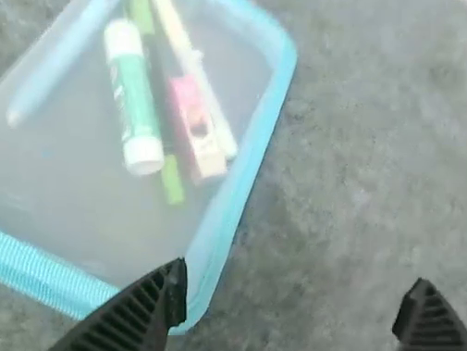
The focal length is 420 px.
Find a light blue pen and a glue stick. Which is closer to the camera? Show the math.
Light blue pen: at (39, 85), depth ≈ 21.3 cm
Glue stick: at (129, 71), depth ≈ 23.4 cm
Compare the depths: 21.3 < 23.4
Closer: light blue pen
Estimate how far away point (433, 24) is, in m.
0.371
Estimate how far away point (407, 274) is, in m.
0.260
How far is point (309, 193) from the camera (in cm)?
25.4
